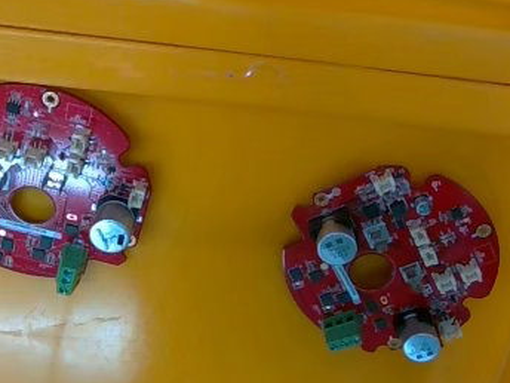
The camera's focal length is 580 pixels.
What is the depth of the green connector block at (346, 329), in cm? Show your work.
True size: about 1.7 cm
Endpoints: (325, 335), (361, 326)
Apparent size = sqrt((361 - 325)^2 + (335 - 326)^2) = 37 px
Distance = focal length * true size / apparent size = 580 * 1.7 / 37 = 26.6 cm
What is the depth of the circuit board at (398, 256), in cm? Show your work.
True size: about 9.2 cm
Endpoints: (283, 268), (499, 246)
Apparent size = sqrt((499 - 283)^2 + (268 - 246)^2) = 217 px
Distance = focal length * true size / apparent size = 580 * 9.2 / 217 = 24.6 cm
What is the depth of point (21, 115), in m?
0.223
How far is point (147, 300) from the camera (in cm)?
26.8
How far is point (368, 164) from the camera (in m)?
0.245
